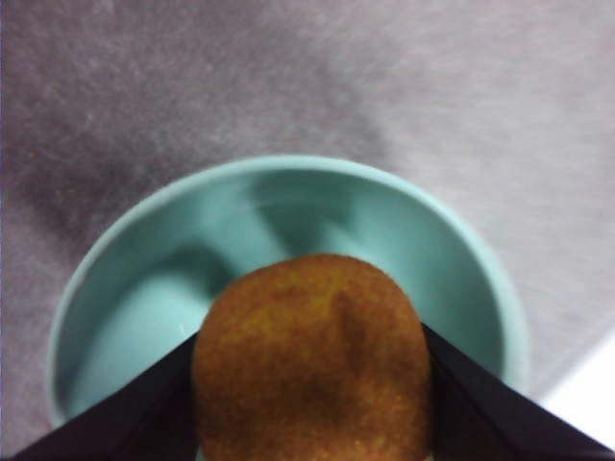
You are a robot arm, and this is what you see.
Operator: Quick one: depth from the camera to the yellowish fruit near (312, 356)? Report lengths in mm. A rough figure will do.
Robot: 79 millimeters
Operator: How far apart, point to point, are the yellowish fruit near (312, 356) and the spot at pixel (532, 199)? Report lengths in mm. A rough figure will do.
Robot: 133 millimeters
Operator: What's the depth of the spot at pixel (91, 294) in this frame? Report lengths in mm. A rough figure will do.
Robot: 132 millimeters
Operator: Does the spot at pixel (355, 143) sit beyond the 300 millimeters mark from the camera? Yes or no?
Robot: No
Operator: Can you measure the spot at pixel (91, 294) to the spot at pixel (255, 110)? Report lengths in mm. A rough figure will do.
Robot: 79 millimeters
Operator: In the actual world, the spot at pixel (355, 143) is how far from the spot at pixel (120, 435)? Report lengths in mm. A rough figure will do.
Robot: 118 millimeters
